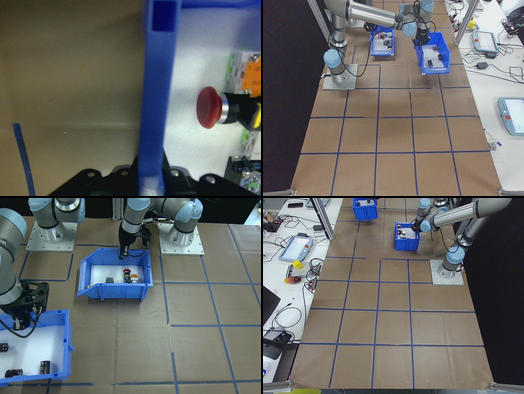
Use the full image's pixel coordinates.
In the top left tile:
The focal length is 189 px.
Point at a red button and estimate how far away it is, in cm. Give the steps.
Location: (208, 106)
Edges: (208, 86), (208, 128)
Size in the image = 128 - 86 = 42 px
True size: about 3.6 cm
Depth = focal length * true size / size in the image = 189 * 3.6 / 42 = 16.2 cm
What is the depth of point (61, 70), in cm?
20.6
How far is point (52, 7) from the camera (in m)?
0.187
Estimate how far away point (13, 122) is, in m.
0.225
